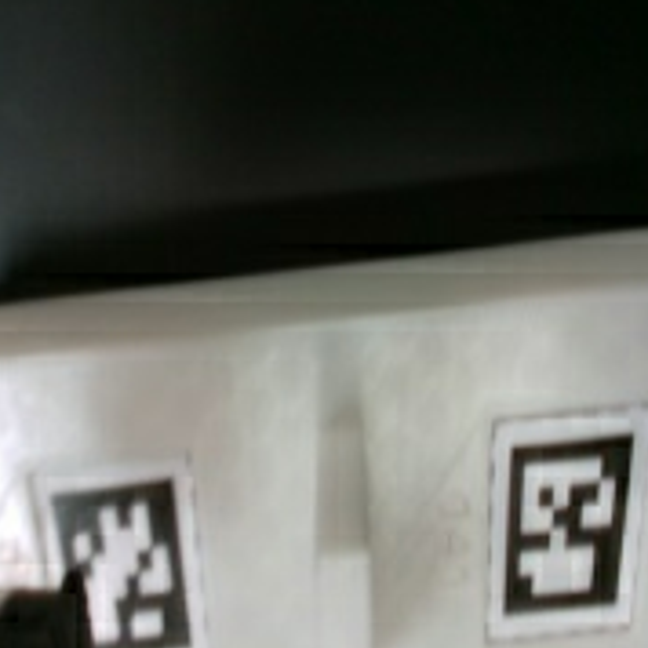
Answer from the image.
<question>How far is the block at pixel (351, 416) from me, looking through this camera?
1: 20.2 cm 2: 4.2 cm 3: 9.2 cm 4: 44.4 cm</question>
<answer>3</answer>
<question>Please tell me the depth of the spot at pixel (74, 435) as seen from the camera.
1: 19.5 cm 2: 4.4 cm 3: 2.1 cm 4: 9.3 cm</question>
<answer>4</answer>
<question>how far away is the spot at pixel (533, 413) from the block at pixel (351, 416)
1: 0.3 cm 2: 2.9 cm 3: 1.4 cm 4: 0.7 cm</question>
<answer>2</answer>
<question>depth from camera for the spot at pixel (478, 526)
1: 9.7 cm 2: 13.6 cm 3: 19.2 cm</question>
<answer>1</answer>
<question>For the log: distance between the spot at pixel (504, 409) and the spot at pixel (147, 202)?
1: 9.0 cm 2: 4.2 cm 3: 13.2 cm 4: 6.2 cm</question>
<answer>4</answer>
